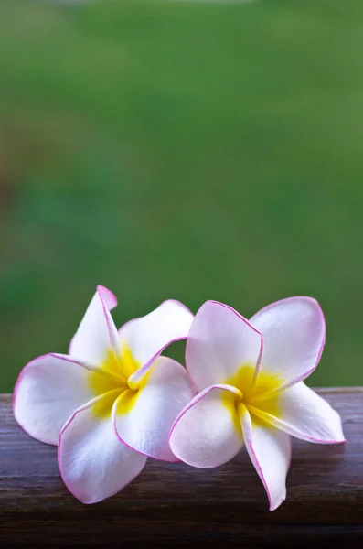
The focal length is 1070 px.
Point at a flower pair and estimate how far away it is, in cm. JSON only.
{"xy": [176, 399], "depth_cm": 41.4}
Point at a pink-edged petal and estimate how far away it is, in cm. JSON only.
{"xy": [95, 455], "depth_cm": 41.2}
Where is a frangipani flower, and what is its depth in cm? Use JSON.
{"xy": [107, 396], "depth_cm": 42.9}
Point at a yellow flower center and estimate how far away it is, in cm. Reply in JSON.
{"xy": [114, 382], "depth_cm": 43.7}
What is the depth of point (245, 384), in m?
0.42
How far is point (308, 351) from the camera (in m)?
0.43
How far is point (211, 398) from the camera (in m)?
0.41
